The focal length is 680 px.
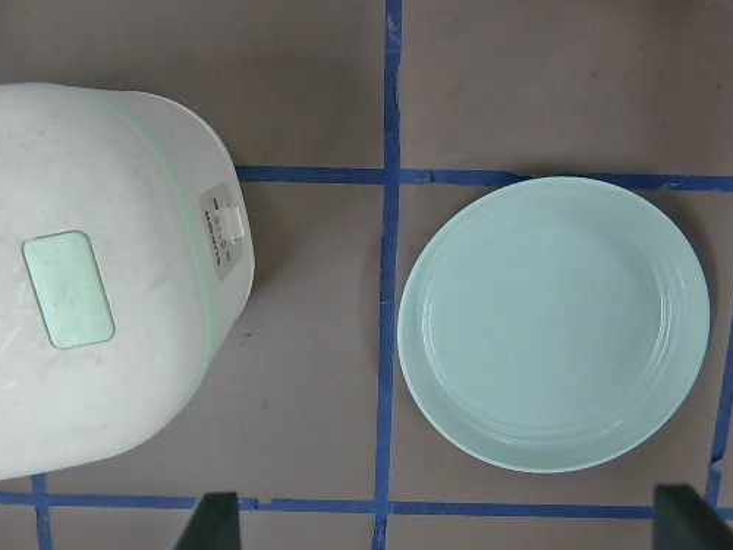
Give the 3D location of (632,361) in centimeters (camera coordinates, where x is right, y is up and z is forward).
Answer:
(18.1, -5.9, 45.6)

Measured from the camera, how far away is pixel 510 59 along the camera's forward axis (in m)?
0.414

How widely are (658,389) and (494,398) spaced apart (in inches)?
4.37

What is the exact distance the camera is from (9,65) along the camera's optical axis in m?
0.428

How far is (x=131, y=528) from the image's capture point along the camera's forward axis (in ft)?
1.681

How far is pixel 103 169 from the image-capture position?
0.865ft

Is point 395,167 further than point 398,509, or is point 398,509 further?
point 398,509

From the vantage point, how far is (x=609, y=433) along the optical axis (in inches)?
18.29

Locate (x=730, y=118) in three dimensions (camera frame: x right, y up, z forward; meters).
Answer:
(0.232, 0.100, 0.418)

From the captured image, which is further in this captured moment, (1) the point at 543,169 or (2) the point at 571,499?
(2) the point at 571,499

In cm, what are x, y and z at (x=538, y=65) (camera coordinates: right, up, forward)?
(10.7, 13.1, 41.5)

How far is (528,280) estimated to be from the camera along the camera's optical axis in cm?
44.4

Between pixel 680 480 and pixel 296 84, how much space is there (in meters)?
0.387

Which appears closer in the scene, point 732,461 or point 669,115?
point 669,115

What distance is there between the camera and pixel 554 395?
465mm

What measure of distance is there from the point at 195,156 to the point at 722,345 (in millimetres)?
366

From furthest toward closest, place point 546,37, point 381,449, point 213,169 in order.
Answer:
point 381,449 > point 546,37 > point 213,169

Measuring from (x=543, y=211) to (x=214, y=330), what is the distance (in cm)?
22.2

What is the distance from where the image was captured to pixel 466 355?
1.496ft

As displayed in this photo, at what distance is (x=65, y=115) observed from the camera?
26.3 centimetres

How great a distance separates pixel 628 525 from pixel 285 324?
29.2 centimetres

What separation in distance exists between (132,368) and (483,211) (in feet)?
0.765

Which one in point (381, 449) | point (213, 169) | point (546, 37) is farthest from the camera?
point (381, 449)
